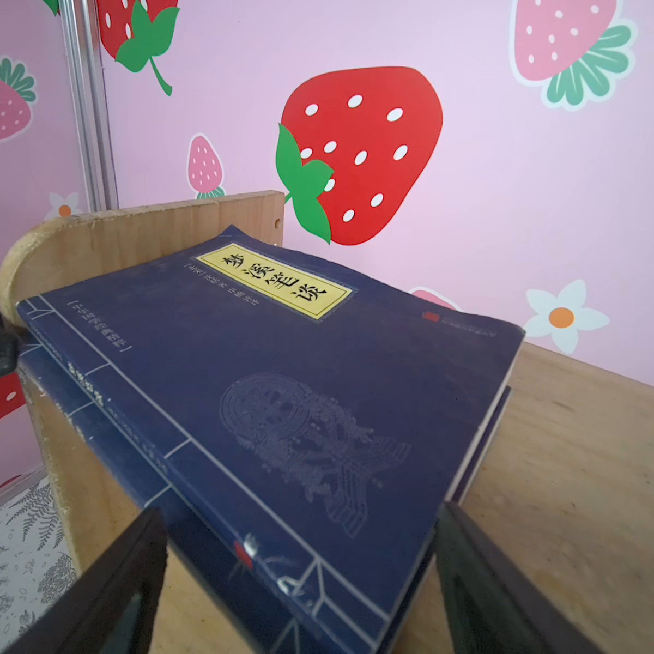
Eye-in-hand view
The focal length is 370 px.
* **planar gripper move to the book at (303, 393):** Right 0.1 in and up 0.4 in.
* **fingertip plane to the book at (303, 393):** 1.6 in.
